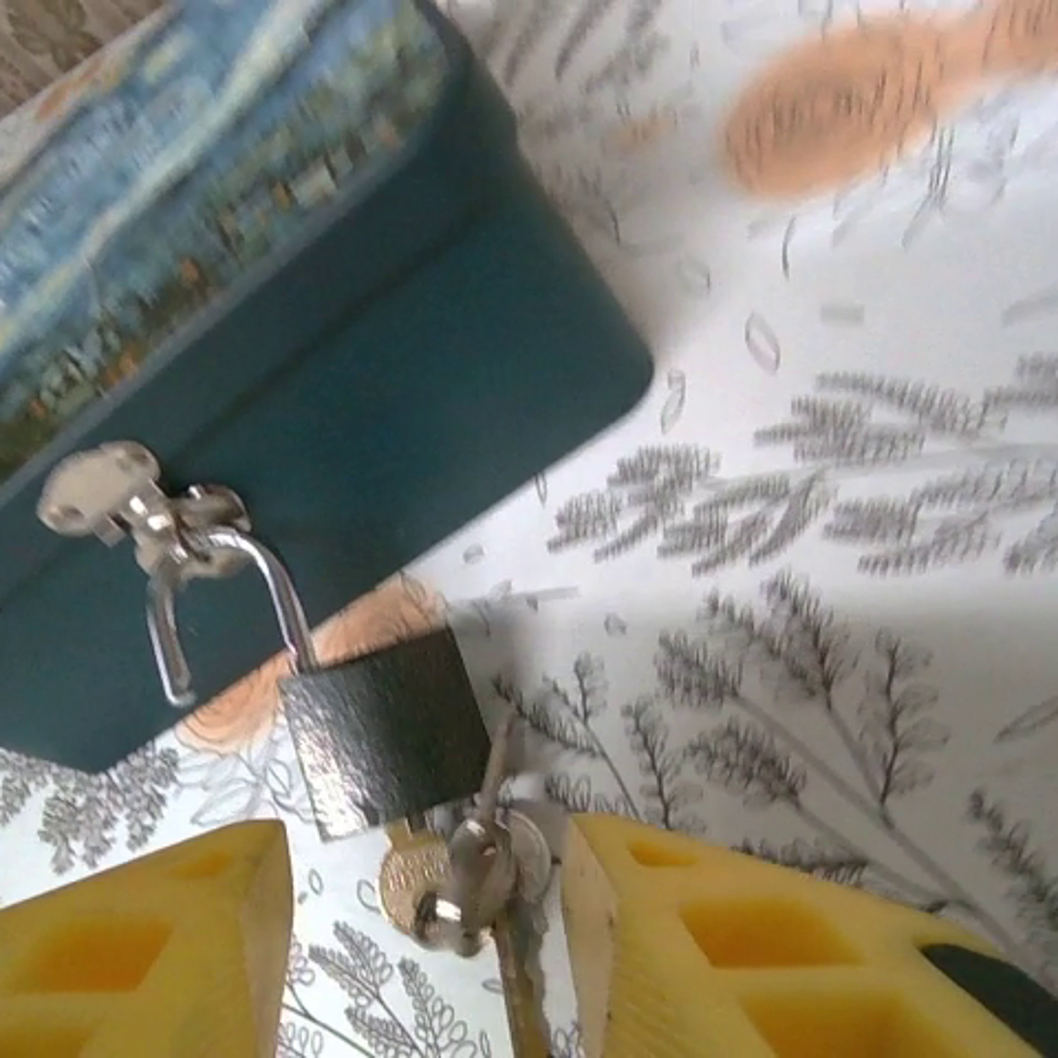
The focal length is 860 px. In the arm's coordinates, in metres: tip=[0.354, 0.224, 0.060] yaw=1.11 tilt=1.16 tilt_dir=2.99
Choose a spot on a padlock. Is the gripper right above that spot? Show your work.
Padlock: pixel (389, 732)
Going straight down, the gripper lands at: (618, 924)
Offset right in the image ≈ -0.024 m
Offset up in the image ≈ 0.028 m
Image right, in the arm's axes = (cos(yaw), sin(yaw)) = (cos(1.11), sin(1.11)) = (0.445, 0.896)
Image up, in the arm's axes = (-sin(yaw), cos(yaw)) = (-0.896, 0.445)
Move = offset right × image right + offset up × image up = -0.024 × (0.445, 0.896) + 0.028 × (-0.896, 0.445) = (-0.036, -0.009) m
Goal = tip + move = (0.354, 0.224) + (-0.036, -0.009) = (0.318, 0.215) m
Length of the move = √((-0.036)² + (-0.009)²) = 0.037 m
Lined up (within 0.02 m)? 0.037 ≥ 0.02, so no
